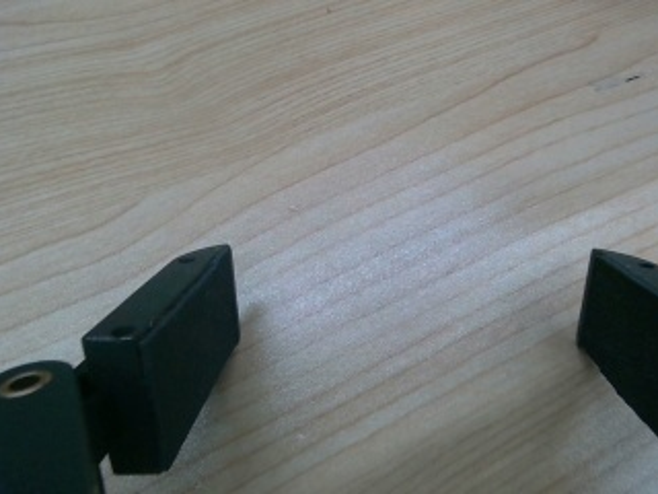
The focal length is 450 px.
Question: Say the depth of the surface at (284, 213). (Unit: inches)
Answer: 4.7in

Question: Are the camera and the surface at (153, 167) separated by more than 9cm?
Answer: Yes

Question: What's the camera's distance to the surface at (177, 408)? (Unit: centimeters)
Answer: 6.9cm

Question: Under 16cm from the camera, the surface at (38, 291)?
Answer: Yes

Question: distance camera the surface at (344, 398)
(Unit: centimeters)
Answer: 9.6cm

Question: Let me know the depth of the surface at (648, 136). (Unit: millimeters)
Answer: 125mm

